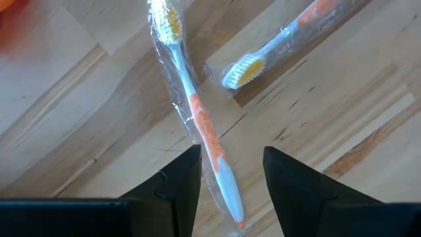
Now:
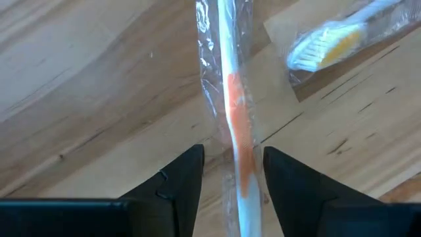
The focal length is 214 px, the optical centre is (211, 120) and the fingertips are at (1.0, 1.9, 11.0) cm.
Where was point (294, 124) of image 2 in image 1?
[242, 122]
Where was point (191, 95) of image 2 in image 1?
[167, 113]
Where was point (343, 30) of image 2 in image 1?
[252, 61]
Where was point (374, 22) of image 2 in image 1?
[270, 54]
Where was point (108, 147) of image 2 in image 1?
[121, 152]
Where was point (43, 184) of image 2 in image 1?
[87, 177]
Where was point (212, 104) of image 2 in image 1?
[181, 116]
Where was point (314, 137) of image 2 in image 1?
[258, 129]
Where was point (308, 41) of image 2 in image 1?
[232, 70]
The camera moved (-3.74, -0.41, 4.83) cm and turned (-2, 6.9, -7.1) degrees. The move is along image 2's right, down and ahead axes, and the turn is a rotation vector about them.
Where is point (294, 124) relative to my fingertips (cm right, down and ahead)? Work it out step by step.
Match in image 1: (242, 122)
Lens distortion: small
Corrected for the turn = (242, 122) rotated by (2, -6.9, 7.1) degrees = (216, 117)
Shift in x = 216 - 294 = -78 px
Pixels from centre = 216 - 211 = 5 px
Depth = (focal length * move right - pixels from centre * move ahead) / shift = (214 * (-3.74) - 5 * 4.83) / (-78) = (-800.36 - 24.15) / (-78) = -824.51 / (-78) = 10.6 cm
Right of the camera = (x - centre x) * depth / focal length = (294 - 211) * 10.6 / 214 = 4.1 cm
Down from the camera = (y - centre y) * depth / focal length = (124 - 120) * 10.6 / 214 = 0.2 cm
Offset = (right, down, depth) - fingertips = (4.1, 0.2, 10.6) - (1.0, 1.9, 11.0) = (3.1, -1.7, -0.4) cm
Would the fingertips close on that exact spot? maybe
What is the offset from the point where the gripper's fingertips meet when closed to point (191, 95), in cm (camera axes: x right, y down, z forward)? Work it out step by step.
Match in image 1: (167, 113)
Lens distortion: small
Corrected for the turn = (167, 113) rotated by (2, -6.9, 7.1) degrees = (141, 98)
Shift in x = 141 - 191 = -50 px
Pixels from centre = 141 - 211 = -70 px
Depth = (focal length * move right - pixels from centre * move ahead) / shift = (214 * (-3.74) - (-70) * 4.83) / (-50) = (-800.36 - (-338.1)) / (-50) = -462.26 / (-50) = 9.2 cm
Right of the camera = (x - centre x) * depth / focal length = (191 - 211) * 9.2 / 214 = -0.9 cm
Down from the camera = (y - centre y) * depth / focal length = (95 - 120) * 9.2 / 214 = -1.1 cm
Offset = (right, down, depth) - fingertips = (-0.9, -1.1, 9.2) - (1.0, 1.9, 11.0) = (-1.9, -3.0, -1.8) cm
Would the fingertips close on that exact spot? no
